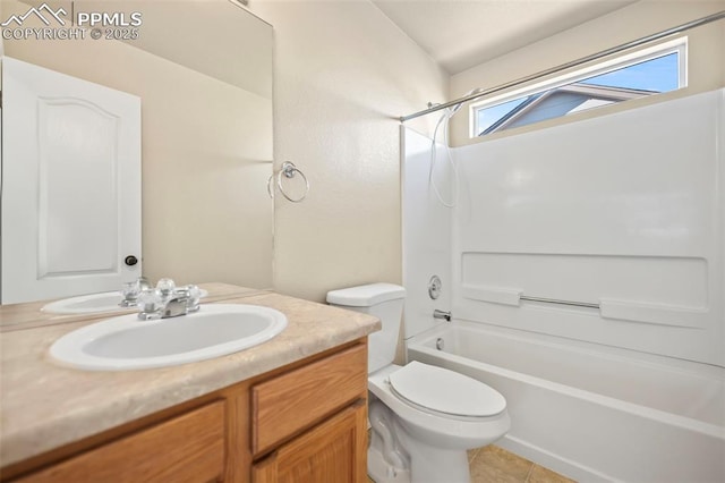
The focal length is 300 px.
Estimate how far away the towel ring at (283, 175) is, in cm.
133.4
